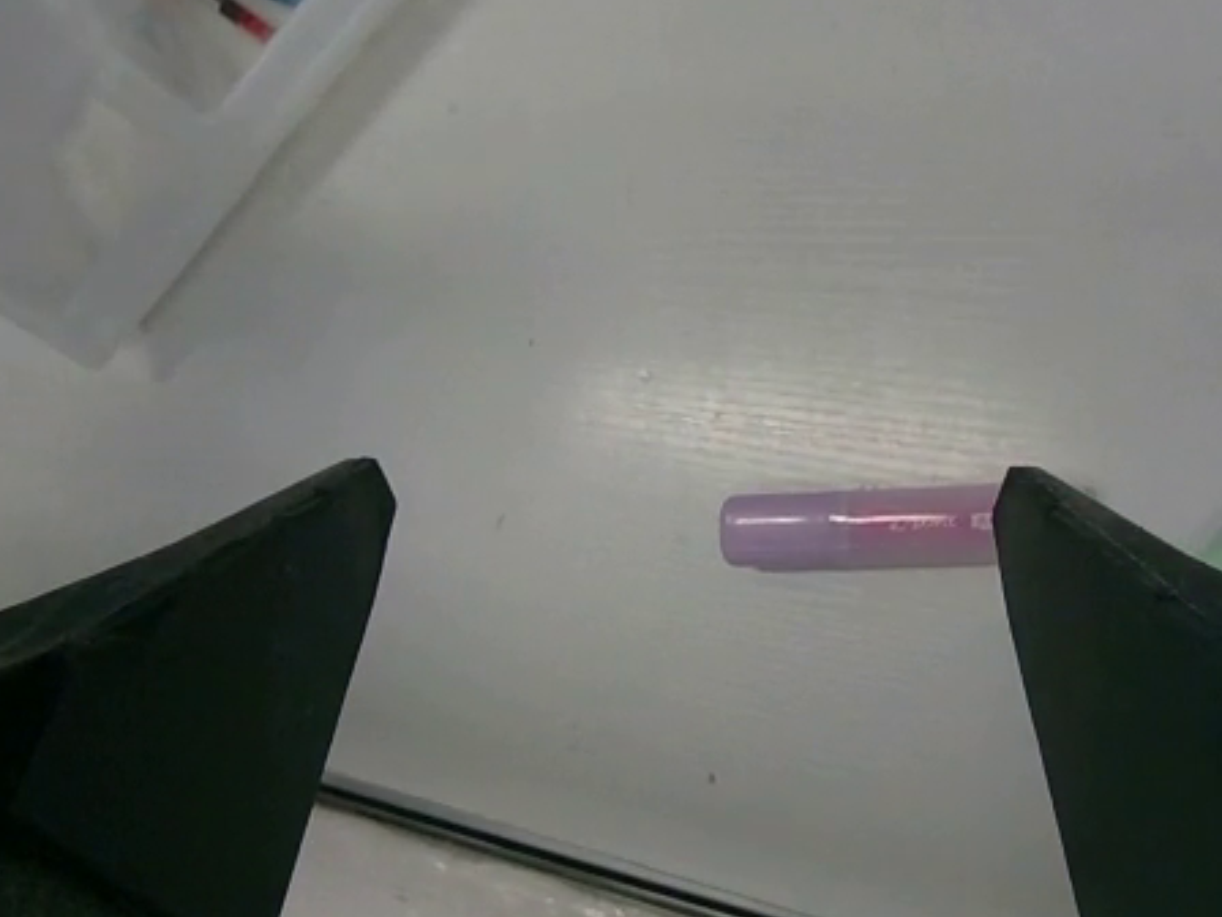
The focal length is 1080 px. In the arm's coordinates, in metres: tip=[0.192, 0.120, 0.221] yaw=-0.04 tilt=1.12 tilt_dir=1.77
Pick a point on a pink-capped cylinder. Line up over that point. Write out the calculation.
Pink-capped cylinder: pixel (863, 525)
Where the gripper would land: (1009, 533)
Gap right in the picture ≈ -0.043 m
Gap up in the picture ≈ 0.002 m
Picture right, in the arm's axes = (cos(yaw), sin(yaw)) = (cos(-0.04), sin(-0.04)) = (0.999, -0.040)
Picture up, in the arm's axes = (-sin(yaw), cos(yaw)) = (0.040, 0.999)
Move = gap right · picture right + gap up · picture up = -0.043 · (0.999, -0.040) + 0.002 · (0.040, 0.999) = (-0.043, 0.004) m
Goal = tip + move = (0.192, 0.120) + (-0.043, 0.004) = (0.149, 0.124) m
Length of the move = √((-0.043)² + 0.004²) = 0.043 m
Lined up before the move (within 0.02 m)? 0.043 ≥ 0.02, so no
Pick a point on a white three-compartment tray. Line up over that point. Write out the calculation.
White three-compartment tray: pixel (143, 99)
Where the gripper would land: (1009, 533)
Gap right in the picture ≈ -0.335 m
Gap up in the picture ≈ 0.178 m
Picture right, in the arm's axes = (cos(yaw), sin(yaw)) = (cos(-0.04), sin(-0.04)) = (0.999, -0.040)
Picture up, in the arm's axes = (-sin(yaw), cos(yaw)) = (0.040, 0.999)
Move = gap right · picture right + gap up · picture up = -0.335 · (0.999, -0.040) + 0.178 · (0.040, 0.999) = (-0.328, 0.191) m
Goal = tip + move = (0.192, 0.120) + (-0.328, 0.191) = (-0.136, 0.311) m
Length of the move = √((-0.328)² + 0.191²) = 0.380 m
Lined up before the move (within 0.02 m)? 0.380 ≥ 0.02, so no
